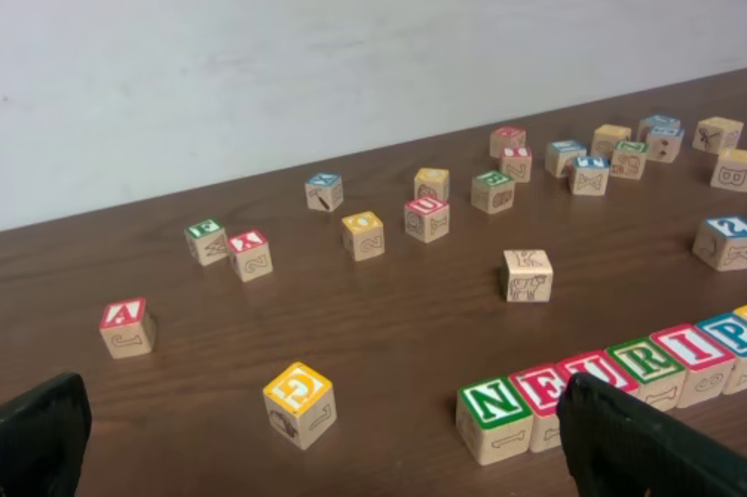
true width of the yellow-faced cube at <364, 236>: 0.036 meters
